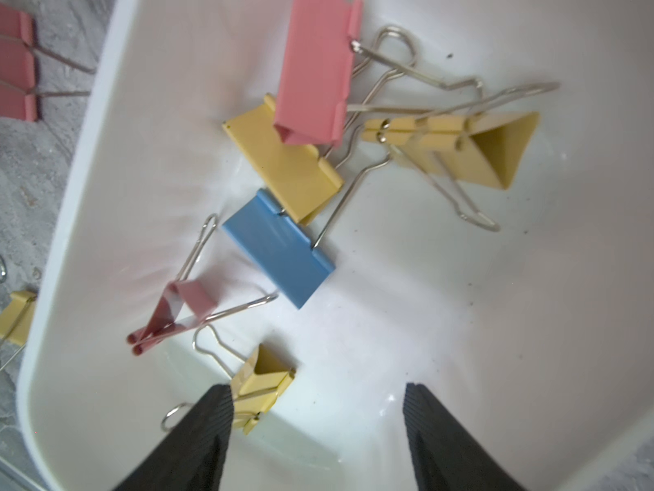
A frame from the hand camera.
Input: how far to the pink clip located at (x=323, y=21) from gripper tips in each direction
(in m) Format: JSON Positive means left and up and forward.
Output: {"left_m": 0.000, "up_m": 0.110, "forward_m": 0.056}
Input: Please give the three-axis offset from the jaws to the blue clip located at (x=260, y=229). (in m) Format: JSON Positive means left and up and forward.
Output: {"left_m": 0.029, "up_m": 0.035, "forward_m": 0.056}
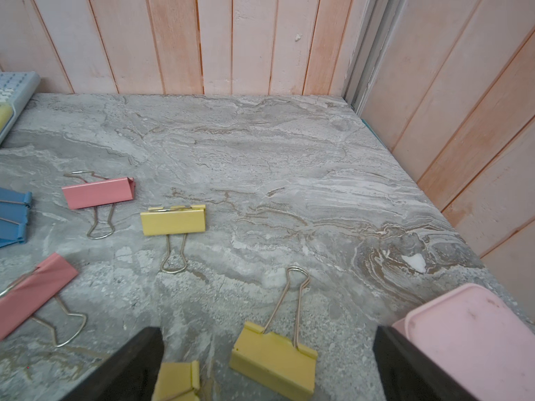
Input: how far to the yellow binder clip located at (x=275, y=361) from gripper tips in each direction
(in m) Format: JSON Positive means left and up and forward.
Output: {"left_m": -0.002, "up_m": -0.056, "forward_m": 0.026}
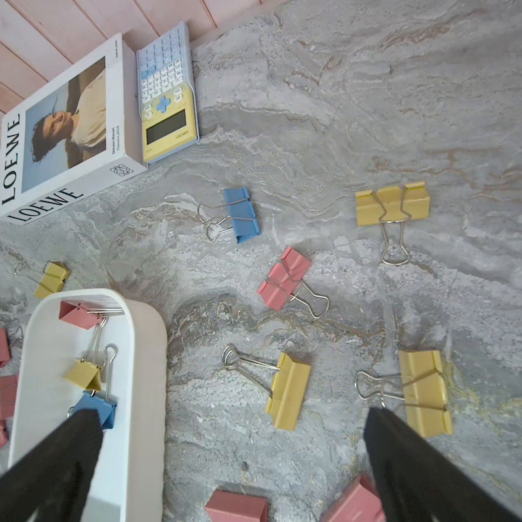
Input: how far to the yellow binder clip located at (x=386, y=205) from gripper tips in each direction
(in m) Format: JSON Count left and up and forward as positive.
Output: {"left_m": -0.117, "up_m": 0.020, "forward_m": 0.160}
